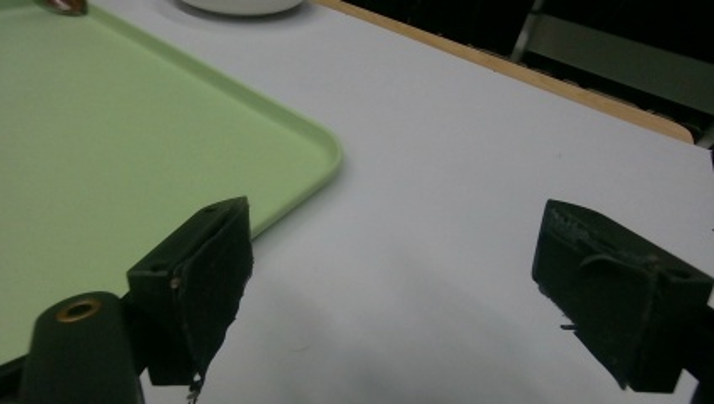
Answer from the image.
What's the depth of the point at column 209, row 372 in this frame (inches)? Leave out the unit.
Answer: 5.7
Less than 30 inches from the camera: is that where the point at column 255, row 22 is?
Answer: yes
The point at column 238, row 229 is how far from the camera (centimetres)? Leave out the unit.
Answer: 8.4
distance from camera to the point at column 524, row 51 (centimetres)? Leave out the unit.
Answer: 151.7
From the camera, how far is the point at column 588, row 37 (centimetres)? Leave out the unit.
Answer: 141.2
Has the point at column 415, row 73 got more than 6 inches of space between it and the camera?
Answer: yes
